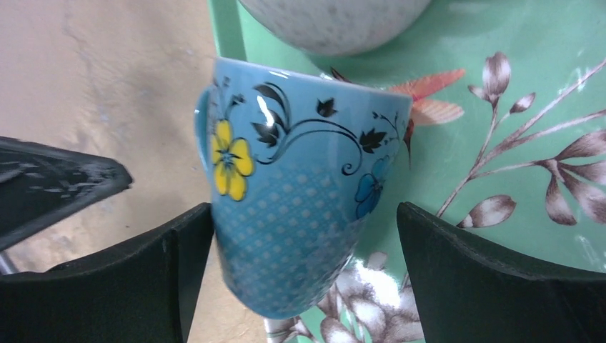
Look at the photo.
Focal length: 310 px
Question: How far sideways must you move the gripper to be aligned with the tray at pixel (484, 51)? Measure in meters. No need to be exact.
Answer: 0.09 meters to the right

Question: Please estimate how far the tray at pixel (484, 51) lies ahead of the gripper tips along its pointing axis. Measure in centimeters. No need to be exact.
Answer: 6 centimeters

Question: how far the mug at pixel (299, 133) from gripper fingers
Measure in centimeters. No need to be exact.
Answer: 6 centimeters

